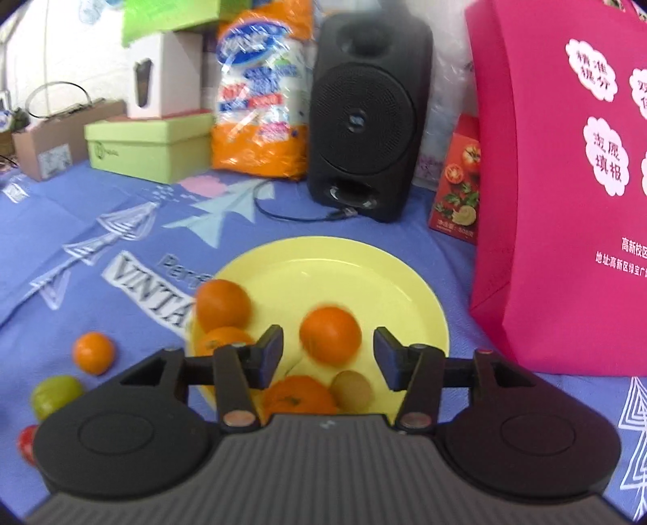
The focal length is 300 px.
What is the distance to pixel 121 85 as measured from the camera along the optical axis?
1.696 ft

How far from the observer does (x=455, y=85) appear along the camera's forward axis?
1.064ft

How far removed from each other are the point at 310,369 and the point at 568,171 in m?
0.240

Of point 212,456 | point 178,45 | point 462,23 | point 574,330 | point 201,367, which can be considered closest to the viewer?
point 212,456

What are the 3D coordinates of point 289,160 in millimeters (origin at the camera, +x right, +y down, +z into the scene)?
(-48, -131, 382)

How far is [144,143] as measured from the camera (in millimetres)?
360

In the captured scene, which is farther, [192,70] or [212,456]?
[192,70]

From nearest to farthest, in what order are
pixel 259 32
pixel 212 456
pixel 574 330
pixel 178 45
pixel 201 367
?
pixel 212 456 → pixel 201 367 → pixel 574 330 → pixel 259 32 → pixel 178 45

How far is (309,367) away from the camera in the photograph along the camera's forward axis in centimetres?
19.2

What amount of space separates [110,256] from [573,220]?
1.368 ft

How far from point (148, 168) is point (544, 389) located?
1.596 ft

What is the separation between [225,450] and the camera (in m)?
0.044

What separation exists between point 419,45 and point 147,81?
411 millimetres

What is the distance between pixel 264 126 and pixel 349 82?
5.78 inches

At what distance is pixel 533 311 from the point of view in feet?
0.546

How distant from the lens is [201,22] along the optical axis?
0.300 meters

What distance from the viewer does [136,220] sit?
31.3 cm

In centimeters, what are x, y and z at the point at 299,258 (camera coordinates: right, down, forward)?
(-2.4, 0.0, 26.8)

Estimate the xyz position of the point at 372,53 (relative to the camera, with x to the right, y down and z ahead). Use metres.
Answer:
(0.046, -0.204, 0.245)

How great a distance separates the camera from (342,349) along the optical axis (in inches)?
7.32

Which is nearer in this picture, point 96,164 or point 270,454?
point 270,454

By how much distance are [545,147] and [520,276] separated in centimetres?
10.0

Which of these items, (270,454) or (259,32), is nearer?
(270,454)
